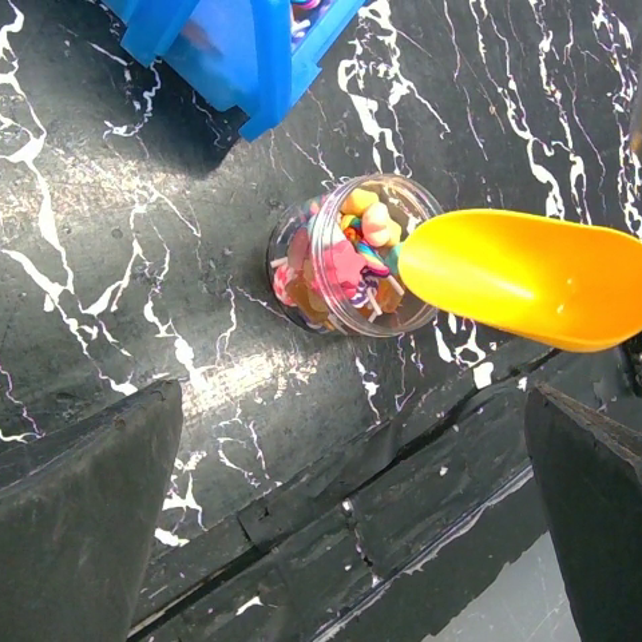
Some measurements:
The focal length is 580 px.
side-to-side offset of the yellow scoop @ 561,281 from fingertips
Right 102 mm.
How far must the jaws travel forward to reach the level of the yellow scoop @ 561,281?
Around 118 mm.
